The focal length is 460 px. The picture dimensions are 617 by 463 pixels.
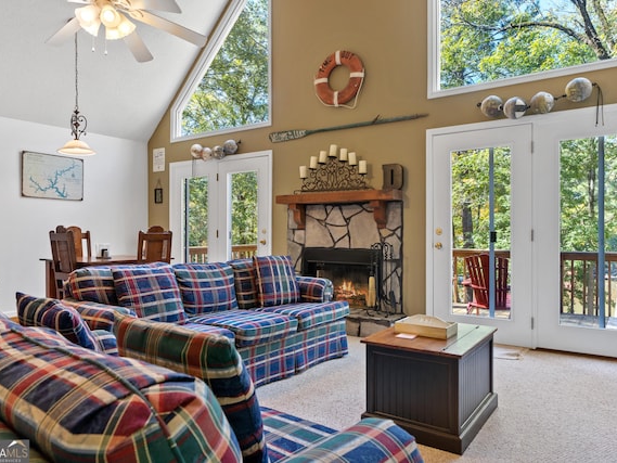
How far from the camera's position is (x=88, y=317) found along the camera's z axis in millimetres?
2398

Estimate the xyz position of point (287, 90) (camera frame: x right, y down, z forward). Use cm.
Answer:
(-25, -170, 559)

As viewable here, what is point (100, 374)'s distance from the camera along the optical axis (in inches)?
27.2

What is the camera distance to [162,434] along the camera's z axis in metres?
0.62

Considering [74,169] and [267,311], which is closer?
[267,311]

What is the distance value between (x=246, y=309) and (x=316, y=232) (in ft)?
6.13

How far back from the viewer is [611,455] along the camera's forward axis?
214cm

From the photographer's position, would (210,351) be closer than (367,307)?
Yes

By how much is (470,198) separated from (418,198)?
504mm

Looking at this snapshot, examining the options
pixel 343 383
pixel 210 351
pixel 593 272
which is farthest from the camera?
pixel 593 272

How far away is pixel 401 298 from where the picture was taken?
4.76 m

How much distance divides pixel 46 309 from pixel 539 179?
392cm

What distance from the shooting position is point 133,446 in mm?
594

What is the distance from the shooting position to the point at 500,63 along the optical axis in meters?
4.39

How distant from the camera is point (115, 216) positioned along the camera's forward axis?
22.0 ft

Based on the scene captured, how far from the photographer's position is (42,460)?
0.65 metres

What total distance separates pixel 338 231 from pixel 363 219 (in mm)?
332

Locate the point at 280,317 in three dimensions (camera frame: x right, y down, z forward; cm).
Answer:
(-20, 59, 321)

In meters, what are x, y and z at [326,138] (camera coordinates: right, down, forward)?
(0.21, -1.06, 5.26)

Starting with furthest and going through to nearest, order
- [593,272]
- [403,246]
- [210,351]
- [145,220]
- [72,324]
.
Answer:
1. [145,220]
2. [403,246]
3. [593,272]
4. [72,324]
5. [210,351]

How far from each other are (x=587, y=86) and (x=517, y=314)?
2010 mm

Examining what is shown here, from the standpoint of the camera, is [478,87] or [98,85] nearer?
[478,87]

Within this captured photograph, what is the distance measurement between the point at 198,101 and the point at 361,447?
630 centimetres
